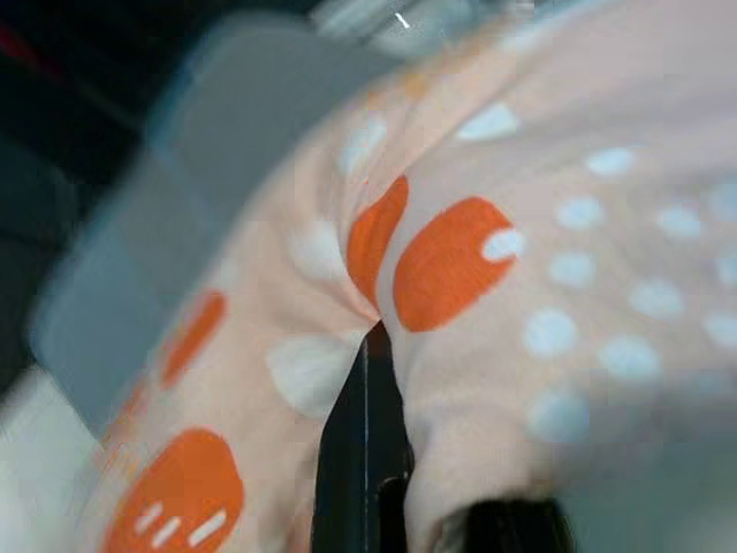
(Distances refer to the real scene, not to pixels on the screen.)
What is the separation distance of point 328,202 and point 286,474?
0.236ft

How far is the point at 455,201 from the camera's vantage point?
3.14 inches

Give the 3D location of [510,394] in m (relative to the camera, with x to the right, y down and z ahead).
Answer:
(0.019, 0.016, 0.061)

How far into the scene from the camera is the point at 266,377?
0.12 m

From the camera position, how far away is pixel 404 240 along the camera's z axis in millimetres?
82

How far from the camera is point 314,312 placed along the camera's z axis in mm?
125

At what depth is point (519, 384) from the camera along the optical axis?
0.201 ft

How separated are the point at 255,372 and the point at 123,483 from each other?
0.162 ft

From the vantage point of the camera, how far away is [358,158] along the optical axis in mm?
129

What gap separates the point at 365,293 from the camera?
9.5 centimetres

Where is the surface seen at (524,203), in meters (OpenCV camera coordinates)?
(0.025, -0.011, 0.073)

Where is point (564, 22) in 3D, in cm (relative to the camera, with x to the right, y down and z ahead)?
(4.8, -6.0, 11.2)

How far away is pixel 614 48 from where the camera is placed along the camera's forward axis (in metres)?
0.10

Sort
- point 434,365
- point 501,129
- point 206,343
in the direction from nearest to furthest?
point 434,365, point 501,129, point 206,343

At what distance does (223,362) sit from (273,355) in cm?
1.5

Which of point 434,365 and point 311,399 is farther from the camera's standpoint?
point 311,399

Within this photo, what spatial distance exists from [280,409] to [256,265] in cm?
4.7

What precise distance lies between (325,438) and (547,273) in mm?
41

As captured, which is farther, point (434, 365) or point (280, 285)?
point (280, 285)

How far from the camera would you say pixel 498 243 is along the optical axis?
0.07 metres

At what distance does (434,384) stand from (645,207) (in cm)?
4.2

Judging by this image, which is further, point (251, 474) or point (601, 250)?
point (251, 474)

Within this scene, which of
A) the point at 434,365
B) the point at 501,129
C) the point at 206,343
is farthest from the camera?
the point at 206,343
